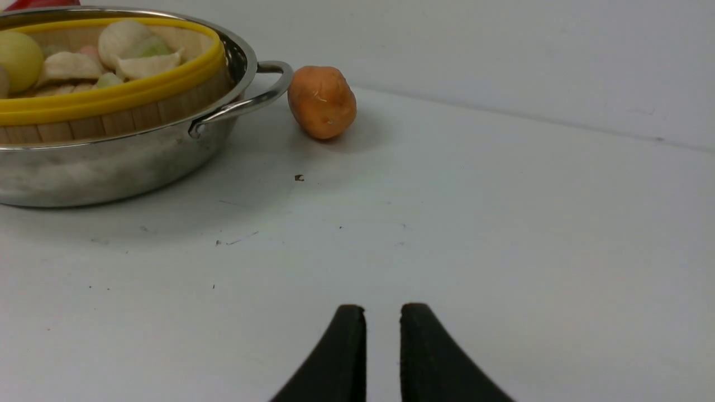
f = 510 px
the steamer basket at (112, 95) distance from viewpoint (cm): 33.8
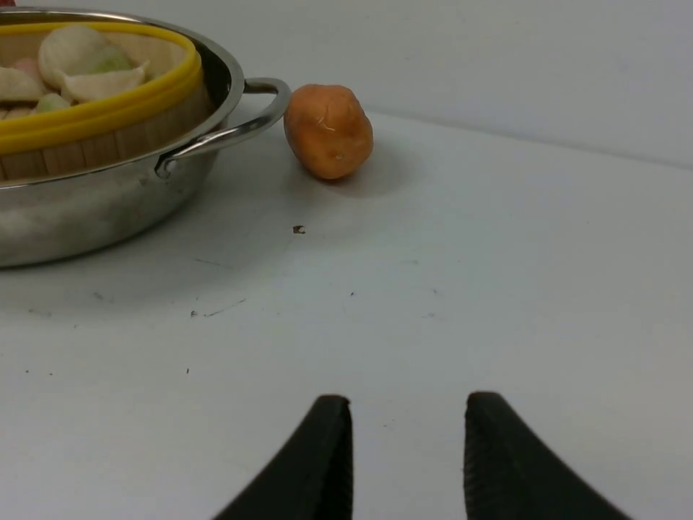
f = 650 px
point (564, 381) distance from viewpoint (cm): 33.2
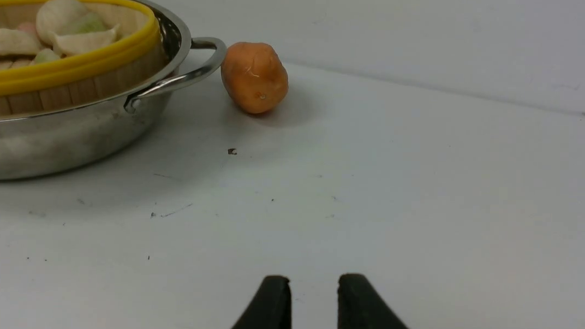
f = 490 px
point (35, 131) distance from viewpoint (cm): 33.3
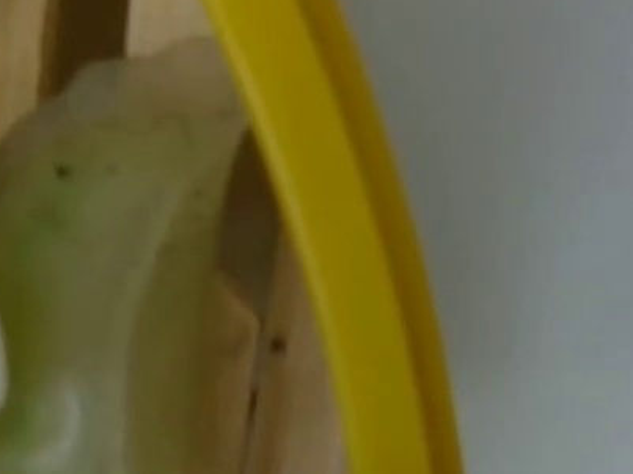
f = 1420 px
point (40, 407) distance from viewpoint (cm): 10.6
